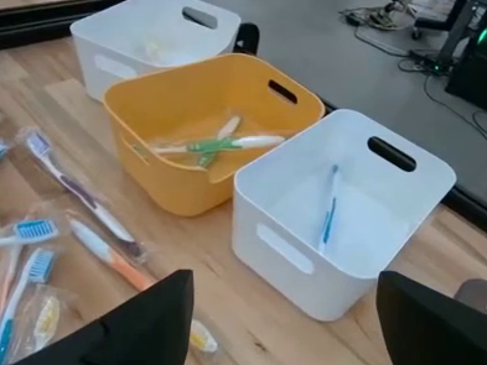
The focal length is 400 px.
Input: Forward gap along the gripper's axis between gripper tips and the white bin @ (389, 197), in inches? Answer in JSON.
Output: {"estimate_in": 12.6}
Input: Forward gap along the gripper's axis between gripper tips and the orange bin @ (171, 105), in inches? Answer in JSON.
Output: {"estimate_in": 14.5}
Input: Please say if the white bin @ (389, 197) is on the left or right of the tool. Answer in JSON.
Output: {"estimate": "right"}
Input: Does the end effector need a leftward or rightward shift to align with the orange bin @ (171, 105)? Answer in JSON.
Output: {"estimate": "left"}
